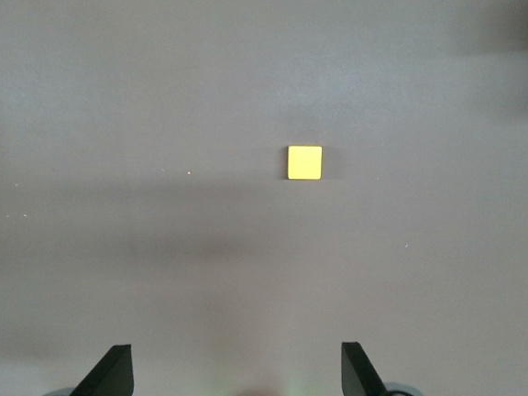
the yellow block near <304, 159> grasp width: 5.1 centimeters
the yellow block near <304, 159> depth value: 54.4 centimeters
